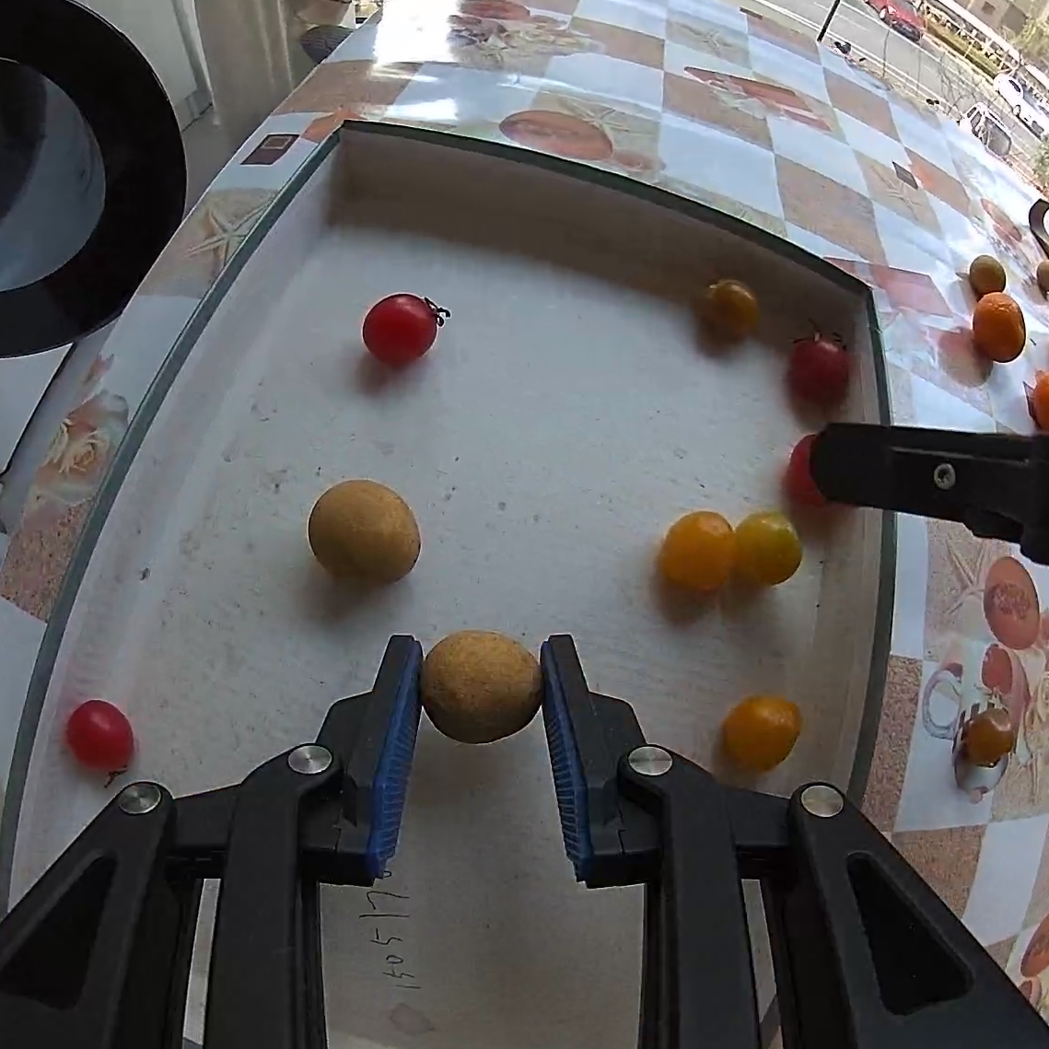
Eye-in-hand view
Can you estimate how wide the red tomato at (399, 329) actually is (metres)? Round it.
0.02 metres
What's the length of the vector from the red tomato at (399, 329) to the tan round fruit at (482, 688) (metres)? Round it.
0.11 metres
The red tomato at (399, 329) and the tan round fruit at (482, 688): which one is nearer to the camera?
the tan round fruit
In this picture, how far from the camera is the white tray at (569, 181) (metres)? Round it.
0.17 metres
